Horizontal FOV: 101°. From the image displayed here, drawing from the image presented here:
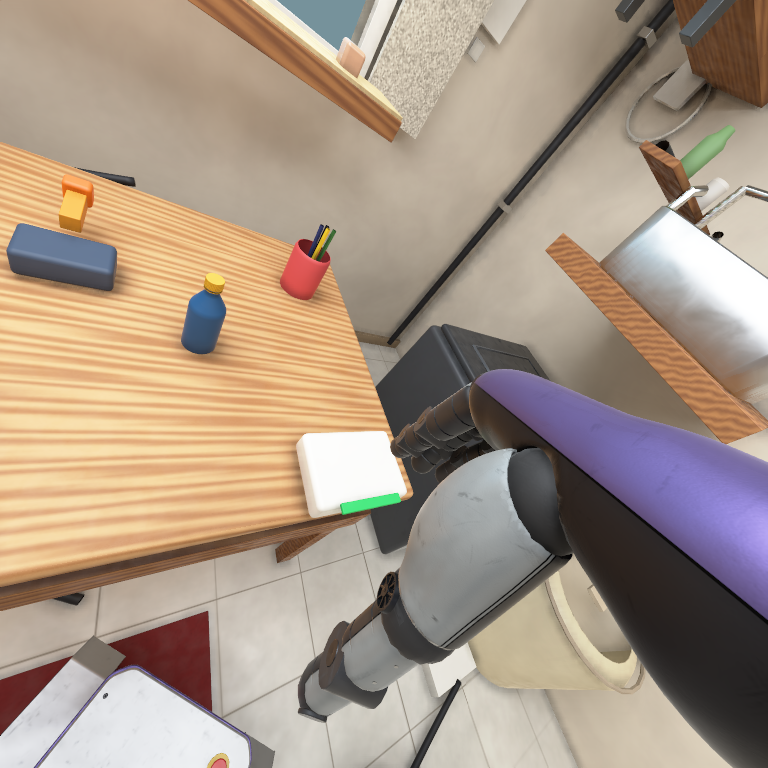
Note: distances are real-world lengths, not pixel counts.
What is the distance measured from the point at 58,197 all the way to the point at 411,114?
1145 millimetres

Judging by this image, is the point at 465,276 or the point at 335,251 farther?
the point at 465,276

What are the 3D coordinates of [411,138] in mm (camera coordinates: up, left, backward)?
(1055, -118, -1361)

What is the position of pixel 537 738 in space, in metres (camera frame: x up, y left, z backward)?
(-1.537, -0.665, -1.372)

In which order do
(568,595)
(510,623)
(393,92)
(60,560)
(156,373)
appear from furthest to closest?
(568,595) > (510,623) > (393,92) > (156,373) > (60,560)

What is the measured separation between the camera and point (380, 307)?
2162mm

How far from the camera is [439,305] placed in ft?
7.300

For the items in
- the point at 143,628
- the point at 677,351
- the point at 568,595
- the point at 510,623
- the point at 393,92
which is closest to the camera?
the point at 677,351

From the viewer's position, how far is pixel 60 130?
1.017 meters

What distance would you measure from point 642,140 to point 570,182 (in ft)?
0.956

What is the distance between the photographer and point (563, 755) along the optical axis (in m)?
1.391

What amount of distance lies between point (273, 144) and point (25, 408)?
122.9cm

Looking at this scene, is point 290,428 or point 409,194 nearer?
point 290,428

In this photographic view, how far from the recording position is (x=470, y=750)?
1.209 metres

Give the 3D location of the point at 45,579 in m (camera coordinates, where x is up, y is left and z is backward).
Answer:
(-0.257, 0.445, -0.416)

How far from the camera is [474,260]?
2.015 m

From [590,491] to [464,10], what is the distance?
61.02 inches

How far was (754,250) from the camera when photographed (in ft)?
3.582

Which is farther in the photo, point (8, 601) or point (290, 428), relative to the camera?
point (290, 428)

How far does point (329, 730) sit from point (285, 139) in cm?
208.7

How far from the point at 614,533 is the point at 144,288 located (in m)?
0.887

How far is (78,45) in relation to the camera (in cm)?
89.4

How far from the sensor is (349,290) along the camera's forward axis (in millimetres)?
1950
